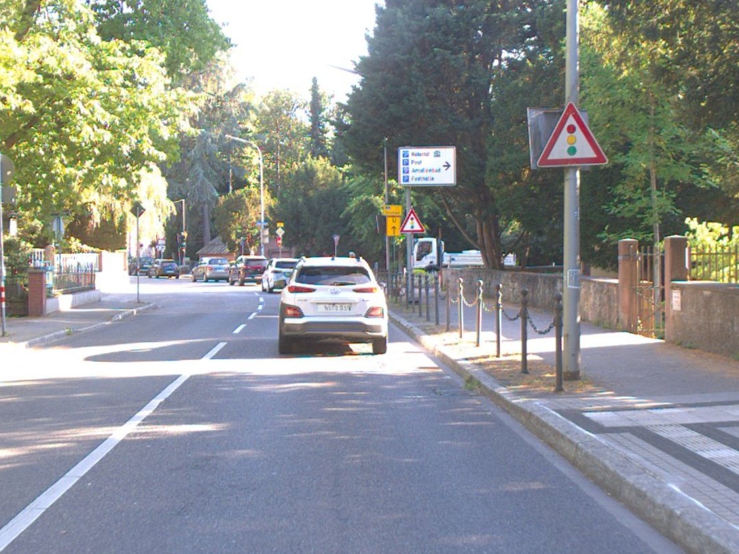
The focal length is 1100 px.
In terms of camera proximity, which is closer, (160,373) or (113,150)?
(160,373)

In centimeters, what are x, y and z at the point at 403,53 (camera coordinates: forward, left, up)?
(4091, -125, 795)

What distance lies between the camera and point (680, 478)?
23.1 ft

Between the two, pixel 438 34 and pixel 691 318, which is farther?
pixel 438 34

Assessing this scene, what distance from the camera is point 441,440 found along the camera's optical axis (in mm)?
9382

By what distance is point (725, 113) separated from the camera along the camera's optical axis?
1612cm

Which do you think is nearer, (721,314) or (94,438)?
(94,438)

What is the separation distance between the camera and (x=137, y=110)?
35142mm

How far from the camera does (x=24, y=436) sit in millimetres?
9446

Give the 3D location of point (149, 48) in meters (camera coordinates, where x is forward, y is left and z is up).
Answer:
(32.83, 6.62, 6.56)

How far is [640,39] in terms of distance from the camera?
697 inches

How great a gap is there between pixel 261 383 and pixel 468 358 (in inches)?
149

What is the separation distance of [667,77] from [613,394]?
7.19 metres

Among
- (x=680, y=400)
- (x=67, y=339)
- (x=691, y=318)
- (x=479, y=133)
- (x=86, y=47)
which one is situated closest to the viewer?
(x=680, y=400)

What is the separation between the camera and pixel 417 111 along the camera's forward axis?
4020cm

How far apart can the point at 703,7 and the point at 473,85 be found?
24.1 meters

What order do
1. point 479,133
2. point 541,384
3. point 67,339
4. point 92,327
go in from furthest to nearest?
1. point 479,133
2. point 92,327
3. point 67,339
4. point 541,384

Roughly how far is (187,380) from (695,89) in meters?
8.31

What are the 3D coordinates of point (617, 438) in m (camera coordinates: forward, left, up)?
(8.52, -1.91, -1.18)

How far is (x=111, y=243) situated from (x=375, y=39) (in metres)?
24.3

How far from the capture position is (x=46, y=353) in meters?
18.6

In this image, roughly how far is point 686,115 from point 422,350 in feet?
18.5

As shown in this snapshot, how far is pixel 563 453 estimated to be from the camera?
8.85 m
